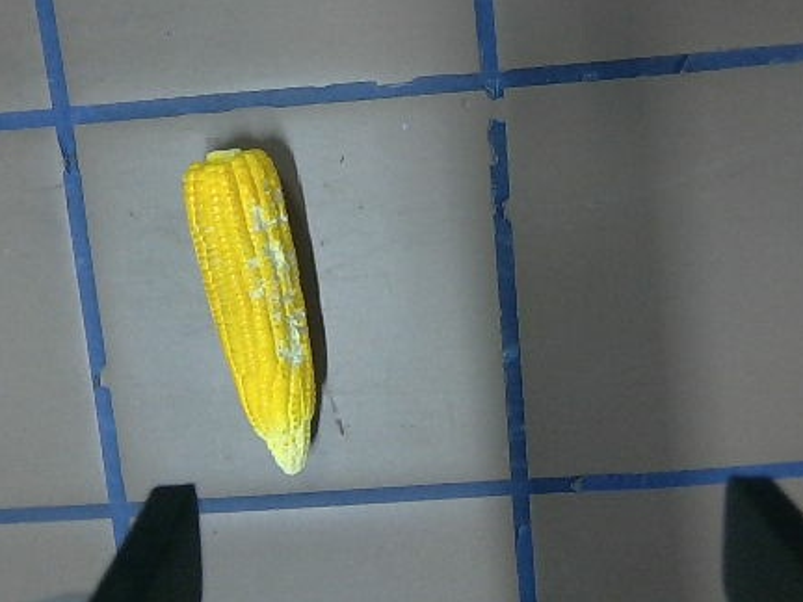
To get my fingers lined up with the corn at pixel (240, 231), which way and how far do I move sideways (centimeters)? left: 9 cm
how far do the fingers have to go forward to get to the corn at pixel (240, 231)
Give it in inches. about 11 in
